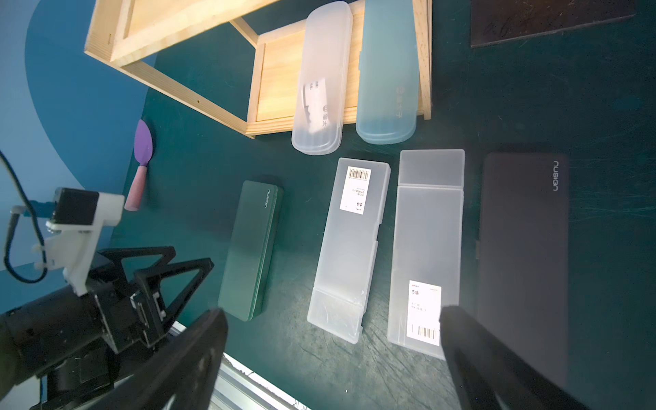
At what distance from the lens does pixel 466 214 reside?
0.27m

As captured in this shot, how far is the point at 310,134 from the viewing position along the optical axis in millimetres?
334

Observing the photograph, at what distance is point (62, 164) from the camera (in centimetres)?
51.9

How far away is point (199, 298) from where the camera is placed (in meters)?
0.43

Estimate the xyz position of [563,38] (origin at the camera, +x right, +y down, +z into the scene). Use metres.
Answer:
(0.265, -0.165, 0.256)

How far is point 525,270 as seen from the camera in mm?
225

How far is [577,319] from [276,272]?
352mm

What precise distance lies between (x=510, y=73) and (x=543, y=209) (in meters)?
0.15

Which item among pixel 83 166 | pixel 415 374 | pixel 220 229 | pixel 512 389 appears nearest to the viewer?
pixel 512 389

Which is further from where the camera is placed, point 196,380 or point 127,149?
point 127,149

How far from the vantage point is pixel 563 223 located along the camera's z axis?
0.715 feet

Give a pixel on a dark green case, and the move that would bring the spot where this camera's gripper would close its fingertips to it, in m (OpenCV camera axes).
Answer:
(252, 248), offset (-0.120, 0.027, 0.274)

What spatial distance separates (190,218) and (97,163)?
325mm

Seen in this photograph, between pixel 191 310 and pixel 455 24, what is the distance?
24.00 inches

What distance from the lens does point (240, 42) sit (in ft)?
1.60

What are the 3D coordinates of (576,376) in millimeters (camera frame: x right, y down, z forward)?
(231, 155, 213)

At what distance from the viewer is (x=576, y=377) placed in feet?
0.70

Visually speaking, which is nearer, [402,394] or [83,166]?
[402,394]
